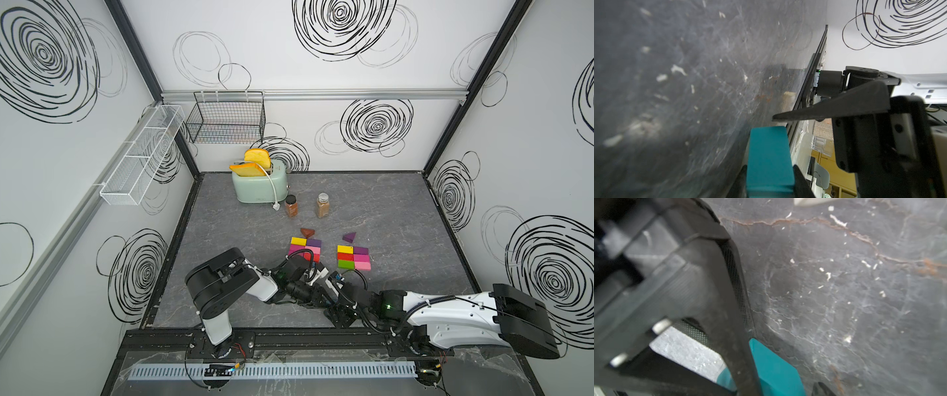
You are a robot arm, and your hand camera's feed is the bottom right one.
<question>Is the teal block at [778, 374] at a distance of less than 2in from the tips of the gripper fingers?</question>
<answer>yes</answer>
